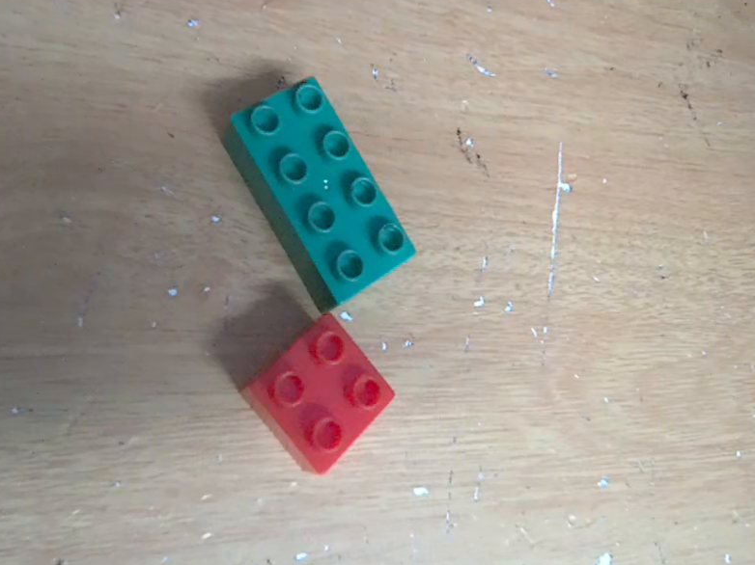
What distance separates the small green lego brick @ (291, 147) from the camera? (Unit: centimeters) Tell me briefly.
The distance from the camera to the small green lego brick @ (291, 147) is 20.5 cm.
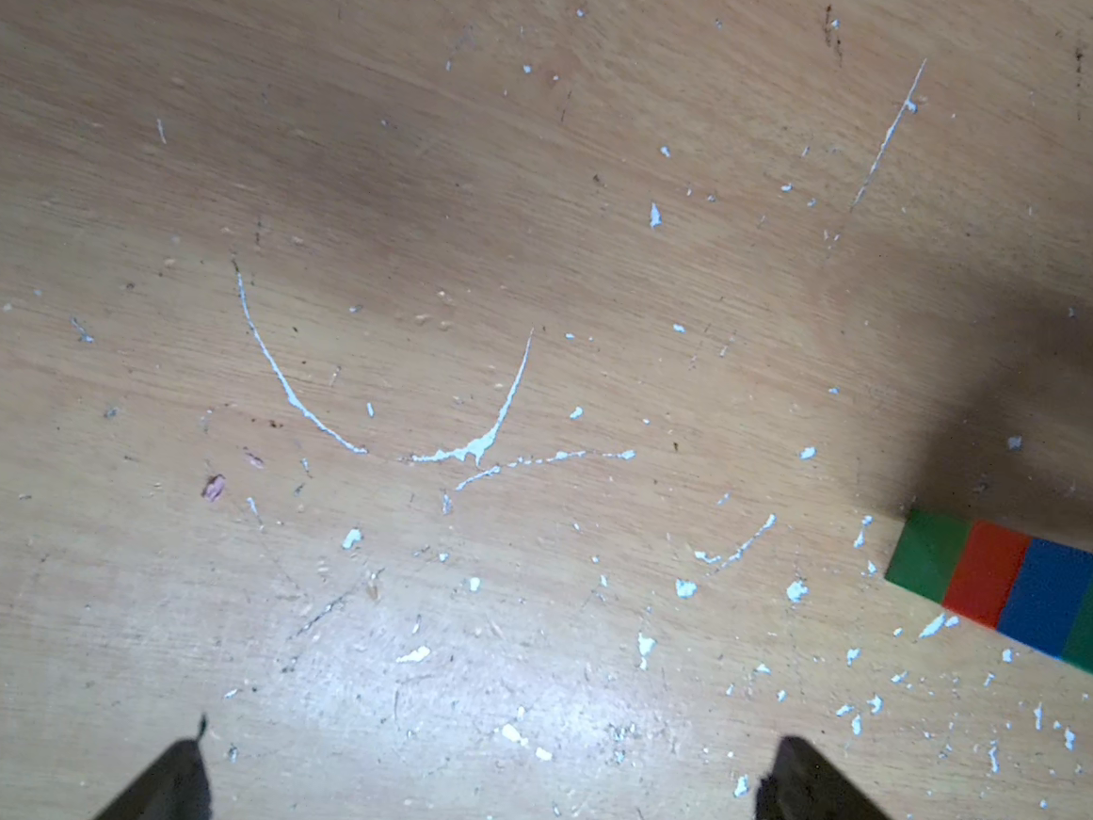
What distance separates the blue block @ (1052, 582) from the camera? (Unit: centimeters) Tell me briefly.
The distance from the camera to the blue block @ (1052, 582) is 19.6 cm.
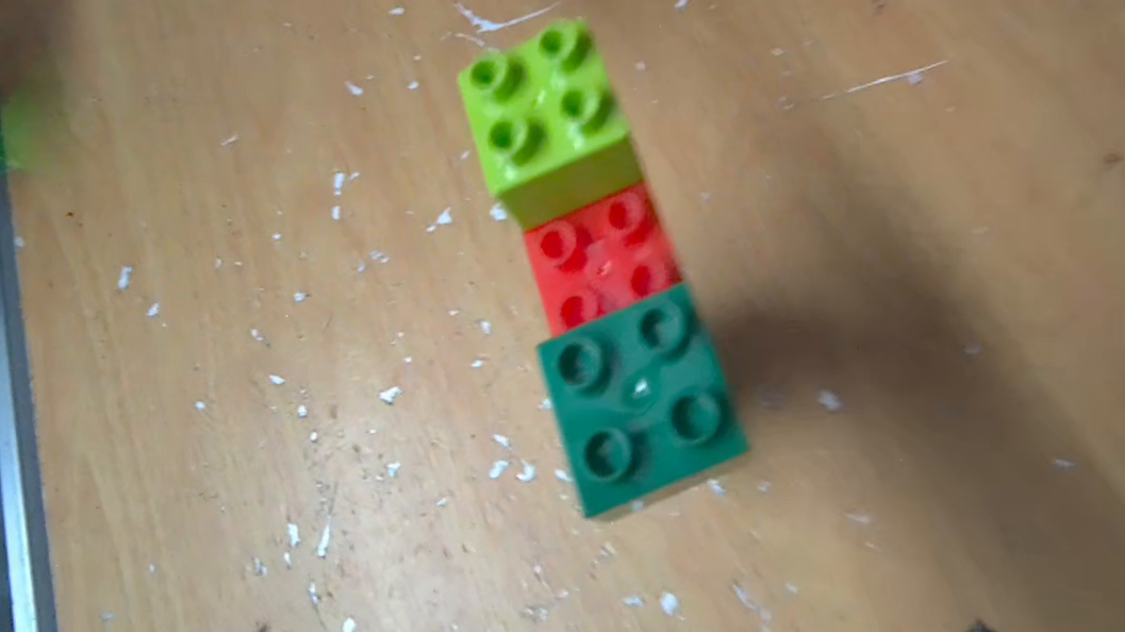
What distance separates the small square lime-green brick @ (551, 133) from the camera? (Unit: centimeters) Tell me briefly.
The distance from the camera to the small square lime-green brick @ (551, 133) is 15.2 cm.
